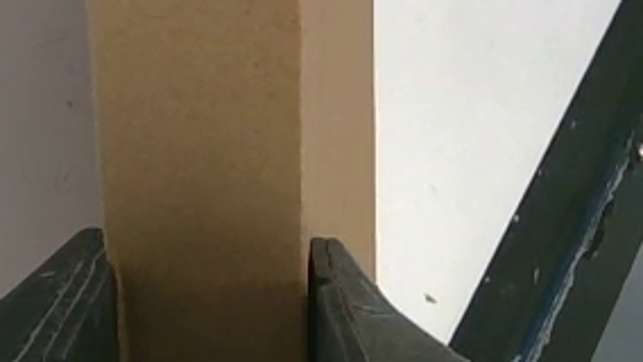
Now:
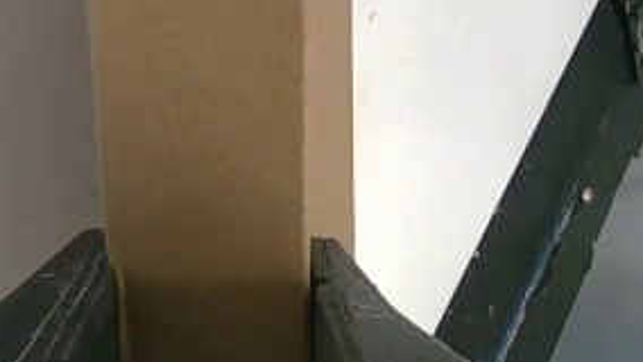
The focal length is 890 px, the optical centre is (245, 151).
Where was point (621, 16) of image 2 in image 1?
out of view
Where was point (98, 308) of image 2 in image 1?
on the gripper
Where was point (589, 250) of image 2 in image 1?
out of view
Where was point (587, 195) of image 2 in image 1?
out of view
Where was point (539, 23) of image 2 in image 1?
out of view
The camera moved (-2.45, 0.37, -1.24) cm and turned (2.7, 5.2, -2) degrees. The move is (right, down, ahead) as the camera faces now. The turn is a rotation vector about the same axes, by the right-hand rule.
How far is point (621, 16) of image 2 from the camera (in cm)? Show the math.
Match in image 1: out of view, so can't triangulate
Depth: about 48.5 cm
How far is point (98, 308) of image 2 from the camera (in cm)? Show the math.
Match in image 1: it moves with the camera, so can't triangulate
Depth: about 11.5 cm
